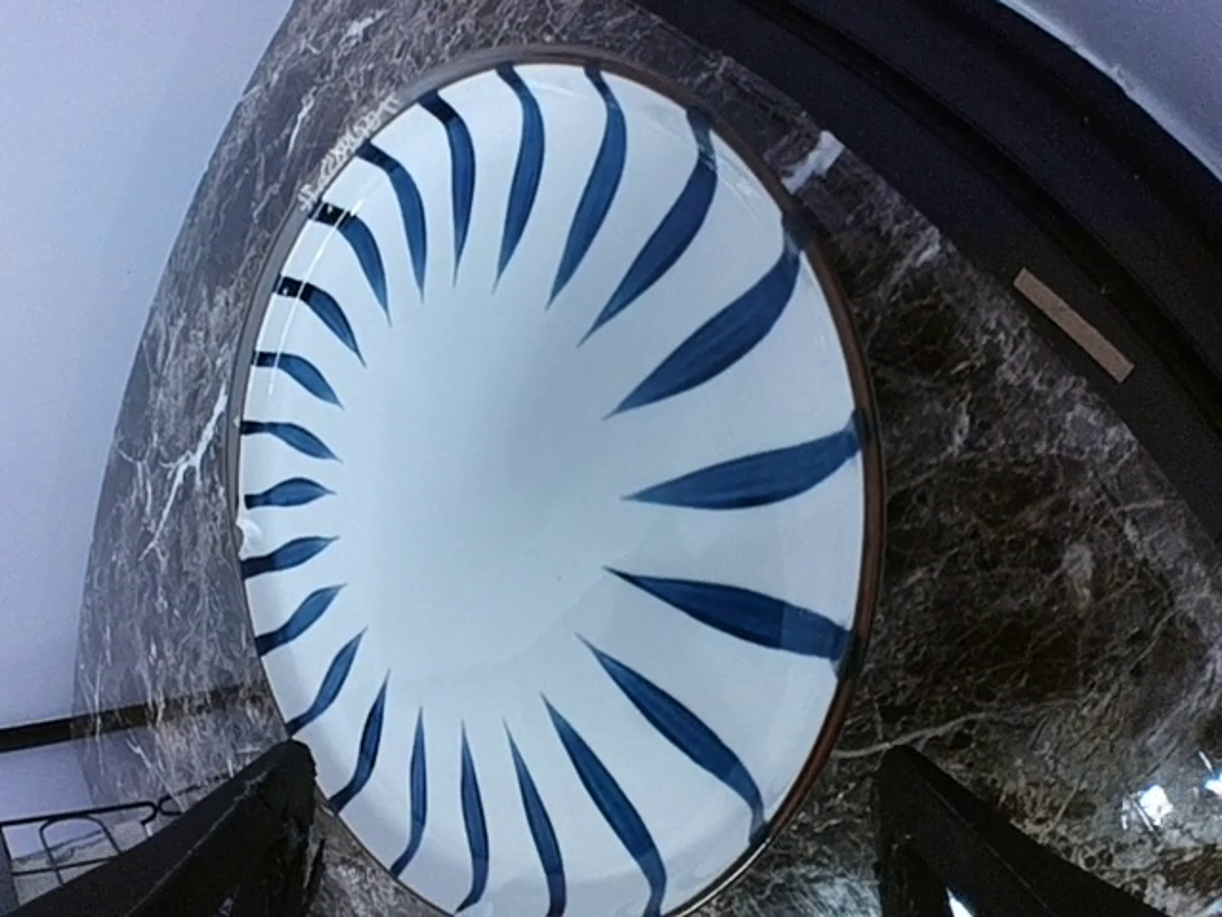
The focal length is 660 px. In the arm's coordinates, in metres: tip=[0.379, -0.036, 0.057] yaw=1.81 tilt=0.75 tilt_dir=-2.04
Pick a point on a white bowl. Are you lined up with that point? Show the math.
White bowl: pixel (558, 497)
Going straight down, the gripper lands at: (677, 736)
Offset right in the image ≈ -0.031 m
Offset up in the image ≈ 0.045 m
Image right, in the arm's axes = (cos(yaw), sin(yaw)) = (cos(1.81), sin(1.81)) = (-0.237, 0.972)
Image up, in the arm's axes = (-sin(yaw), cos(yaw)) = (-0.972, -0.237)
Move = offset right × image right + offset up × image up = -0.031 × (-0.237, 0.972) + 0.045 × (-0.972, -0.237) = (-0.036, -0.041) m
New position = tip + move = (0.379, -0.036) + (-0.036, -0.041) = (0.343, -0.077) m
Distance to move = √((-0.036)² + (-0.041)²) = 0.055 m
Lined up (within 0.02 m)? 0.055 ≥ 0.02, so no
